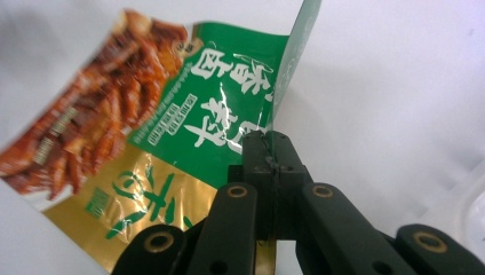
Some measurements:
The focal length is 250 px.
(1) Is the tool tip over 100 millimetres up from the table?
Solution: nope
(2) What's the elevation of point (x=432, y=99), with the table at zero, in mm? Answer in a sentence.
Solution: Its height is 0 millimetres.
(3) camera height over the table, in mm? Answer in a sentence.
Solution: It's 146 millimetres up.
